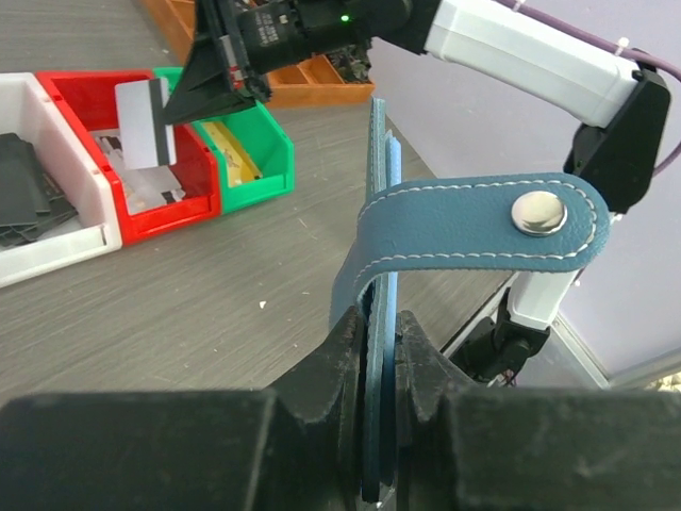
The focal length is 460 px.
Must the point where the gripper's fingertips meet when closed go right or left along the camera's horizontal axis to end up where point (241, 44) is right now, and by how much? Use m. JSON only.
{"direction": "left", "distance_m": 0.099}

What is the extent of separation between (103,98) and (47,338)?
271mm

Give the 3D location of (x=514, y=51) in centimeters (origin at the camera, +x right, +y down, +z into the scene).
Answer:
(14.9, -17.5, 38.1)

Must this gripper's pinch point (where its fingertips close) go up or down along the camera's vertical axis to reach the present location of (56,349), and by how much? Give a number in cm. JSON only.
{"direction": "down", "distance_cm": 6.4}

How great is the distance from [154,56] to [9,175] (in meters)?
0.306

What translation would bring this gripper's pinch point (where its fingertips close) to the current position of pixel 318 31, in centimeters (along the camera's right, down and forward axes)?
(-3.1, -22.0, 26.7)

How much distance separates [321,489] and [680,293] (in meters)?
0.889

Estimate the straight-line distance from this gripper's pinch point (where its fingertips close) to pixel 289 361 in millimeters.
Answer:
408

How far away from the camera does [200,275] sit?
0.538 m

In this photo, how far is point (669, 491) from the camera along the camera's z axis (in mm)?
28

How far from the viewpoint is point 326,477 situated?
0.063 m

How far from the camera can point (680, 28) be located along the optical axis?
0.620 m

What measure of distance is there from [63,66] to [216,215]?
10.58 inches

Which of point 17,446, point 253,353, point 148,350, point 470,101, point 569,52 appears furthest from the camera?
point 470,101

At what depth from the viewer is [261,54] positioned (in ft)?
1.415

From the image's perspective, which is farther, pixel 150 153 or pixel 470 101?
pixel 470 101

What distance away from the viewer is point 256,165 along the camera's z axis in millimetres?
660

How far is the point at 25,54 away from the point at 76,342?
367 millimetres

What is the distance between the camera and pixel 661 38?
63.8 cm

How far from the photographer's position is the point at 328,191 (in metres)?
0.729

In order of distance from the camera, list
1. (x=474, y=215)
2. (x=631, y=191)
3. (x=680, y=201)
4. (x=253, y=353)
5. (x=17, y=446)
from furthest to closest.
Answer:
(x=680, y=201) → (x=253, y=353) → (x=631, y=191) → (x=474, y=215) → (x=17, y=446)

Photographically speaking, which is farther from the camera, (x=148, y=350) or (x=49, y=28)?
(x=49, y=28)

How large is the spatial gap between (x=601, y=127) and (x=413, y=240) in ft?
1.322

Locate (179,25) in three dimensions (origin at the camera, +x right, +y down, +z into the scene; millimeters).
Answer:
(-234, -338, 696)

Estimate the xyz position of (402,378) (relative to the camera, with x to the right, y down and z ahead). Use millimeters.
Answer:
(13, 25, 92)

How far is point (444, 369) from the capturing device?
0.089 metres

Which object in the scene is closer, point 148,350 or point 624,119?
point 624,119
